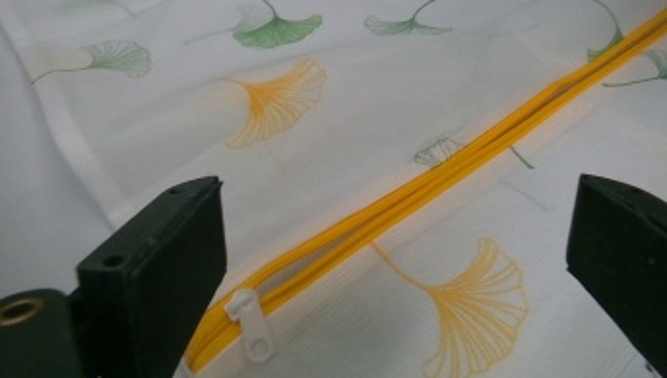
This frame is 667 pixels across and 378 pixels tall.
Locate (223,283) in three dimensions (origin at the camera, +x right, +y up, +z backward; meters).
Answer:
(-0.039, -0.034, -0.154)

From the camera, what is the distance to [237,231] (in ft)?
0.550

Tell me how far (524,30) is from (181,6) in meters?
0.218

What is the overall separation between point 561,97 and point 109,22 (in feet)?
0.883

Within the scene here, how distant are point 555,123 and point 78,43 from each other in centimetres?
27.0

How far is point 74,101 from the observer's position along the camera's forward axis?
8.69 inches

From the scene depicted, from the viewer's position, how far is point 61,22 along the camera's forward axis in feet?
0.875

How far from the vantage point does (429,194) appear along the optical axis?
173mm

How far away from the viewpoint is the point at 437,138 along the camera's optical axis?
19.3 centimetres

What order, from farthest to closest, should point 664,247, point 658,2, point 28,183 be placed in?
1. point 658,2
2. point 28,183
3. point 664,247

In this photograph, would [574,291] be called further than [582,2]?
No

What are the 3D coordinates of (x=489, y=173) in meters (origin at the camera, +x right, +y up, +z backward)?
(0.068, 0.007, -0.179)

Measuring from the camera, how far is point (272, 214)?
0.562 ft

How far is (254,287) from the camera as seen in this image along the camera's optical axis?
151 millimetres

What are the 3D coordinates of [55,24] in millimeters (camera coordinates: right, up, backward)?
(-174, 104, -266)

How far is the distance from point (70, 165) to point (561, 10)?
28.9 centimetres

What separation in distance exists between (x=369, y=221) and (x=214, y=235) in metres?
0.084

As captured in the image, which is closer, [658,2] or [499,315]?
[499,315]

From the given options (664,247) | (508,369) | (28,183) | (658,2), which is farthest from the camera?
(658,2)

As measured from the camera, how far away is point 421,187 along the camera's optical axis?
0.176m

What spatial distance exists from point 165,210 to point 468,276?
11.1 centimetres

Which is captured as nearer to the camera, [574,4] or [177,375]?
[177,375]

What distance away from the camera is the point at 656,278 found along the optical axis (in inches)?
2.86
